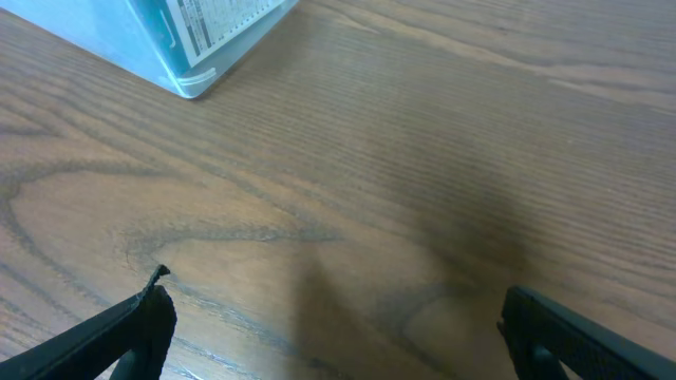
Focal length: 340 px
The distance from the camera to the surface at <32, 236> is 7 in.
Of the surface at <111, 336> and the surface at <303, 166>, the more distant from the viewpoint is the surface at <303, 166>.
Of the surface at <349, 281> and the surface at <162, 169>, the lower depth value goes to the surface at <349, 281>.
Taking depth into account, the surface at <631, 203> and the surface at <32, 236> are 14 in apart.
Along the camera's viewing axis, the surface at <342, 195> is 8 in out.
